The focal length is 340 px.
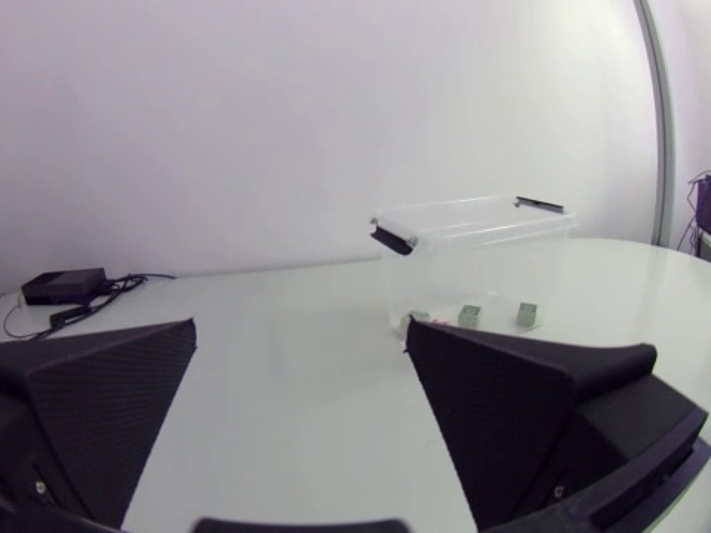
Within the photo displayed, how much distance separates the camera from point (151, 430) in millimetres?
67

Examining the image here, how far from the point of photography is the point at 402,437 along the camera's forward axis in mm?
310

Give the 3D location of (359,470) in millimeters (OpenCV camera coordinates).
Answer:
(11, 190, 273)

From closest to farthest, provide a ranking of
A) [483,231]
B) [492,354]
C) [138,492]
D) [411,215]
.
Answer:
1. [492,354]
2. [138,492]
3. [483,231]
4. [411,215]

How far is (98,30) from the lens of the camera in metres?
0.489

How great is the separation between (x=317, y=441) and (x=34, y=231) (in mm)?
963

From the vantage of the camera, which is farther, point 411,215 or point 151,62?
point 151,62

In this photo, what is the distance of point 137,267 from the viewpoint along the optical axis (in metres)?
0.730

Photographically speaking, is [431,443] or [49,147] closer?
[431,443]

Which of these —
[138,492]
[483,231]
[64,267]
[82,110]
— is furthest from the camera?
[64,267]

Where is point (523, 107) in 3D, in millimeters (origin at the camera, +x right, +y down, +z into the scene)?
(481, -417, 767)

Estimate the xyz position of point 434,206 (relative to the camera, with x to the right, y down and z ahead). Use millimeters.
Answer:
(129, -94, 523)

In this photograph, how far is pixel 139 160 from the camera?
642 mm

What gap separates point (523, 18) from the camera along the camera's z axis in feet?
2.219

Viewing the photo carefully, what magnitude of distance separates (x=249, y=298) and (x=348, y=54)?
1.907 ft

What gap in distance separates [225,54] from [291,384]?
2.243 feet

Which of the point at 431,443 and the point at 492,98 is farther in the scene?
the point at 492,98

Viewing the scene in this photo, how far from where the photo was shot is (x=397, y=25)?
64.3 cm

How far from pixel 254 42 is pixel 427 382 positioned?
0.770 meters

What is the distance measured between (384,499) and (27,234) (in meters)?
1.082

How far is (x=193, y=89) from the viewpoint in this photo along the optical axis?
612mm

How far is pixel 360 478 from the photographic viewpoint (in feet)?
0.864

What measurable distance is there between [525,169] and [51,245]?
1.356 metres
